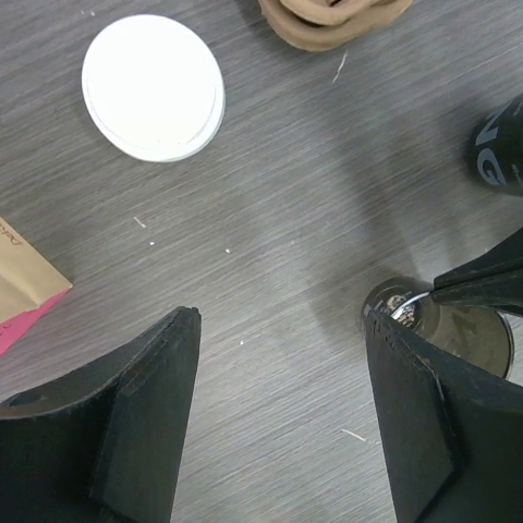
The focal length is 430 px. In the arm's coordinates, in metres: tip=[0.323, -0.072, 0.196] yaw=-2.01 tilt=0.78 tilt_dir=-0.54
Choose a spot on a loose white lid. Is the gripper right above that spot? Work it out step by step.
Loose white lid: at (153, 87)
Spot straight below the gripper: (261, 262)
Offset right in the image ≈ -0.070 m
Offset up in the image ≈ 0.118 m
Image right, in the arm's axes = (cos(yaw), sin(yaw)) = (cos(-2.01), sin(-2.01)) = (-0.425, -0.905)
Image up, in the arm's axes = (-sin(yaw), cos(yaw)) = (0.905, -0.425)
Move = offset right × image right + offset up × image up = -0.070 × (-0.425, -0.905) + 0.118 × (0.905, -0.425) = (0.137, 0.013) m
New position = tip + move = (0.323, -0.072) + (0.137, 0.013) = (0.460, -0.059) m
Length of the move = √(0.137² + 0.013²) = 0.138 m
Lined up (within 0.02 m)? 0.138 ≥ 0.02, so no
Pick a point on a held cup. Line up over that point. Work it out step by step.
Held cup: at (465, 332)
Spot straight below the gripper: (261, 262)
Offset right in the image ≈ 0.131 m
Offset up in the image ≈ -0.042 m
Image right, in the arm's axes = (cos(yaw), sin(yaw)) = (cos(-2.01), sin(-2.01)) = (-0.425, -0.905)
Image up, in the arm's axes = (-sin(yaw), cos(yaw)) = (0.905, -0.425)
Move = offset right × image right + offset up × image up = 0.131 × (-0.425, -0.905) + (-0.042) × (0.905, -0.425) = (-0.094, -0.101) m
New position = tip + move = (0.323, -0.072) + (-0.094, -0.101) = (0.229, -0.173) m
Length of the move = √((-0.094)² + (-0.101)²) = 0.138 m
Already lined up (within 0.02 m)? 0.138 ≥ 0.02, so no
